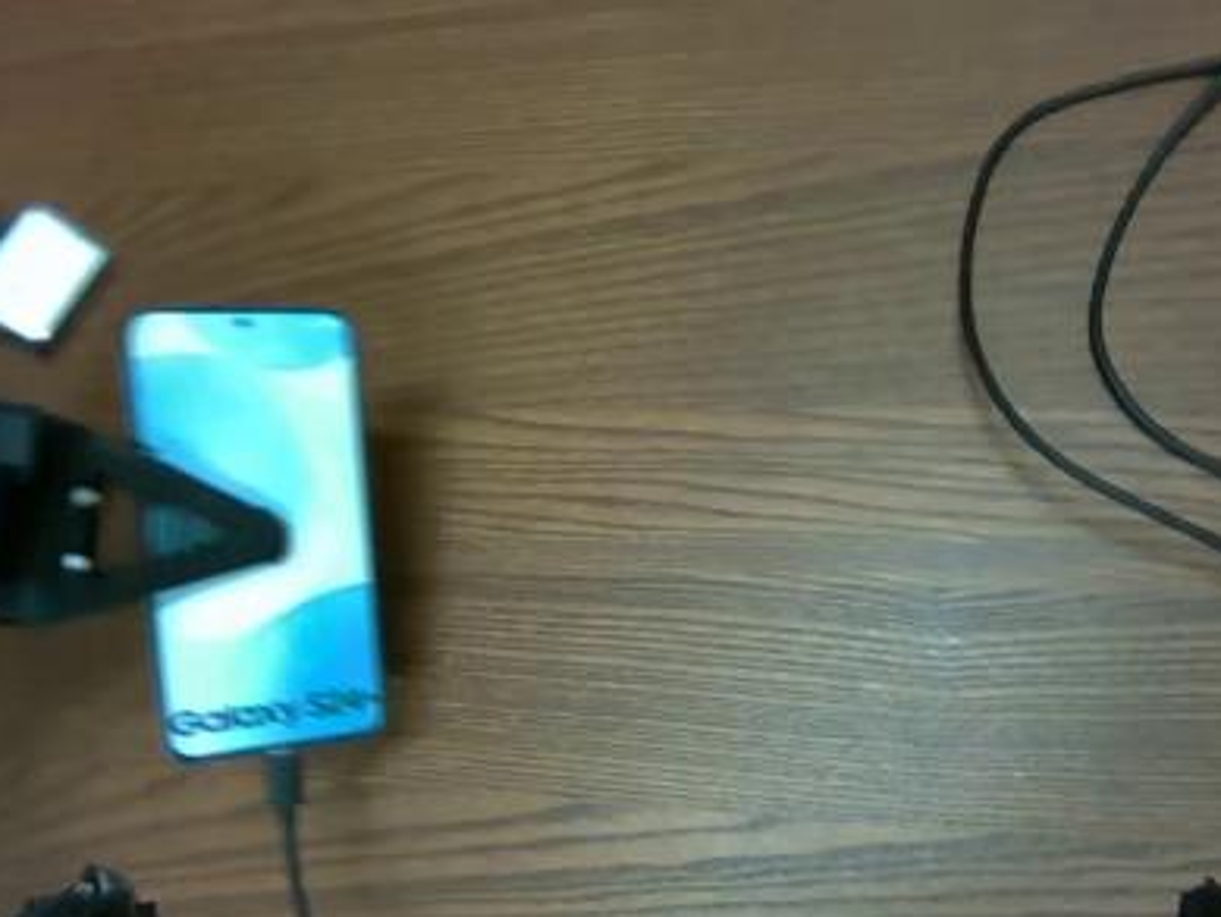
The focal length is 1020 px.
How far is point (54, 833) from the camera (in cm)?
44.6
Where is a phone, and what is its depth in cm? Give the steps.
Location: (243, 375)
Endpoints: (236, 309), (274, 747)
Size in pixels = sqrt((274 - 236)^2 + (747 - 309)^2) = 440 px
True size: about 15.7 cm
Distance from the camera = focal length * true size / size in pixels = 1020 * 15.7 / 440 = 36.4 cm
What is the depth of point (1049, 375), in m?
0.410
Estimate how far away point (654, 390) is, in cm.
44.0
